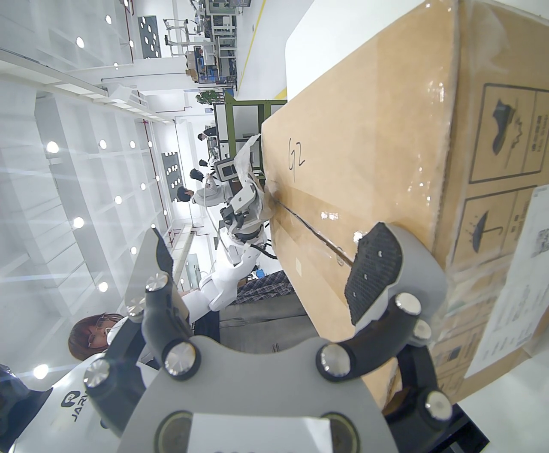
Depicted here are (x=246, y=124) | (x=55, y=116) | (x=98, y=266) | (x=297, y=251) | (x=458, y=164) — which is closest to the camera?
(x=458, y=164)

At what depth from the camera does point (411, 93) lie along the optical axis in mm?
71

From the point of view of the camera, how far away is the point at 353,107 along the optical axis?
0.106 metres

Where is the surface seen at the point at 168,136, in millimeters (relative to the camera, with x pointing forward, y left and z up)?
(5737, 2778, 2369)

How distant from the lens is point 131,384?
0.205 feet

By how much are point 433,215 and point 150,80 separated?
19.112 feet

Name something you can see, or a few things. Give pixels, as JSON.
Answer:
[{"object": "white paper label", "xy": [514, 278]}, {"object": "lifted tape", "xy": [243, 159]}]

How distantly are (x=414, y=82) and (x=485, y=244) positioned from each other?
0.069m

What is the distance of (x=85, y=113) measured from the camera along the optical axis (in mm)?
4072

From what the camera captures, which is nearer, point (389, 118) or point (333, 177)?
point (389, 118)

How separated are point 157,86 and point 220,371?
578.1cm

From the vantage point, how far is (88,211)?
4.135 meters

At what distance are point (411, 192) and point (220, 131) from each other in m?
1.907

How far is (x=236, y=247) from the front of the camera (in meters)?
0.403

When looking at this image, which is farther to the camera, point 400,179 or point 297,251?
point 297,251

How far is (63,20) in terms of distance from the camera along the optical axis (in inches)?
124.58

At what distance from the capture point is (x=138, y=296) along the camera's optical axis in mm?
84

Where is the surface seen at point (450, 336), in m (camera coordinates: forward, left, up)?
(0.095, -0.092, -0.058)
